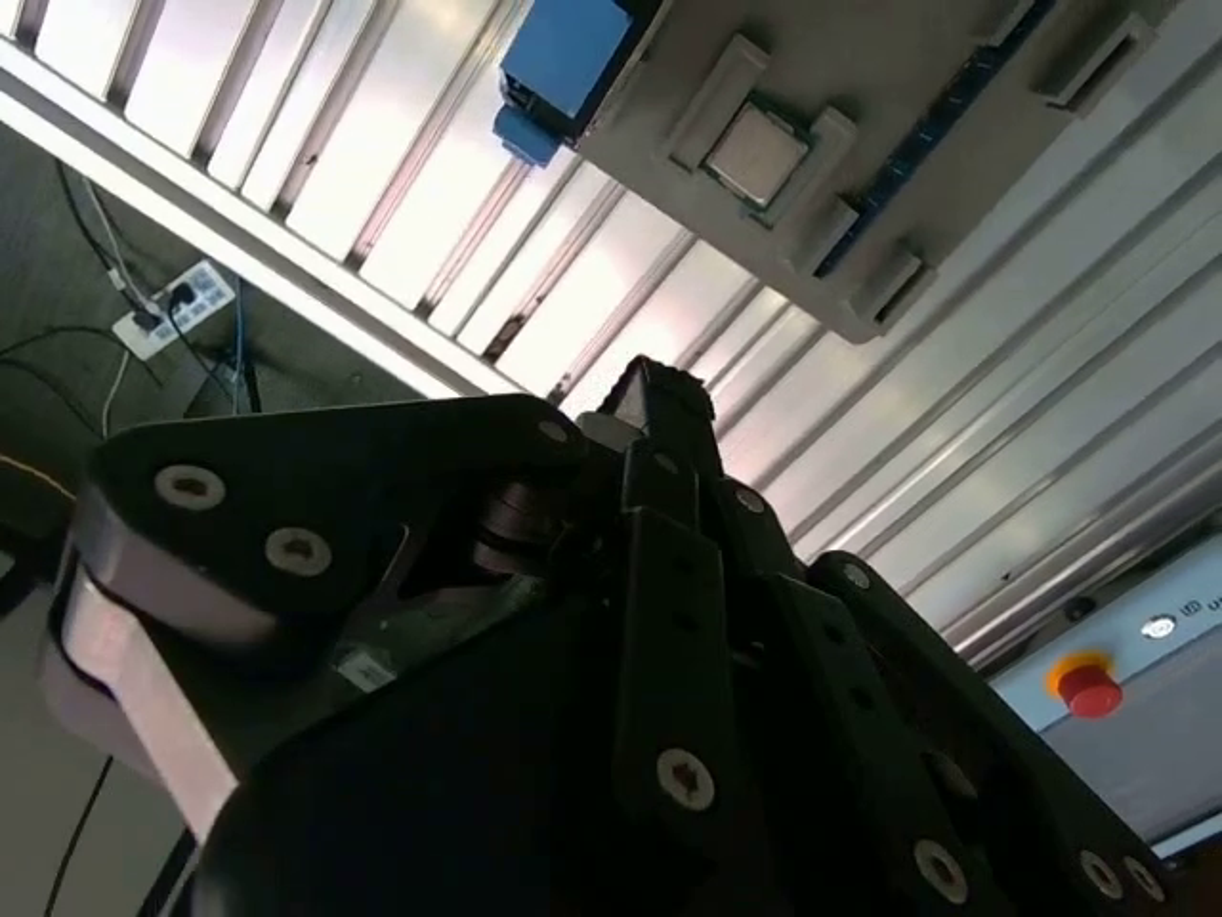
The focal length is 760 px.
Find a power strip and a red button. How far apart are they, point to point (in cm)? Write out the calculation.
Power strip: pixel (214, 295), depth ~ 124.4 cm
Red button: pixel (1089, 688), depth ~ 41.1 cm
Offset across the image ~ 99.4 cm
Depth offset = 124.4 - 41.1 = 83.3 cm
Total distance = sqrt(offset across the image**2 + depth offset**2) = sqrt(99.4**2 + 83.3**2) = 129.7 cm
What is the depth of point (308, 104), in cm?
33.2
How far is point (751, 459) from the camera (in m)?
0.41
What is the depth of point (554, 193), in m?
0.35
